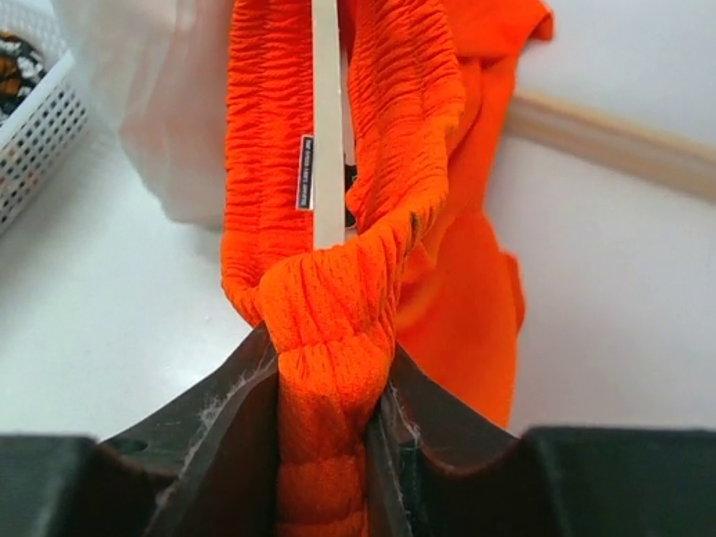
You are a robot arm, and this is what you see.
Input: How far back from the lens is the surface at (x=684, y=194)? In cm, please. A rough figure will do.
Output: 48 cm.
Input: Compute the depth of the surface at (x=611, y=177) in camera coordinates. In cm, please. A rough figure will do.
Output: 49 cm.
Input: I want to know how far the surface at (x=677, y=415) is from the camera. In cm, please. A rough figure will do.
Output: 42 cm.
Input: Please give distance of the surface at (x=652, y=287) from the surface at (x=513, y=386). In cm, please. A rough figure will do.
Output: 14 cm.
